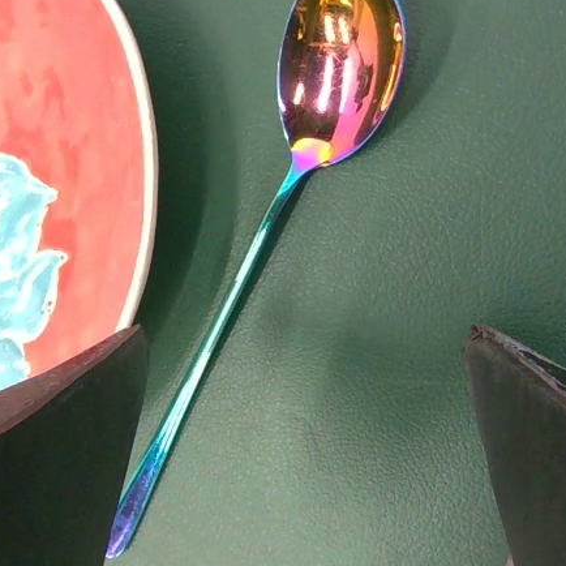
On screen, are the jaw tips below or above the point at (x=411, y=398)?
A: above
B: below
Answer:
A
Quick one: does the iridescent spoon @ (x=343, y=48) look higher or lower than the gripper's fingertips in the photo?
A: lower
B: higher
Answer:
B
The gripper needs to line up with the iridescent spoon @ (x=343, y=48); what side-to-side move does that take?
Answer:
right by 1.0 cm
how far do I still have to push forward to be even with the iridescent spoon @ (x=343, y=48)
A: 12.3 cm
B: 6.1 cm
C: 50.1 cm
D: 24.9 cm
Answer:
B
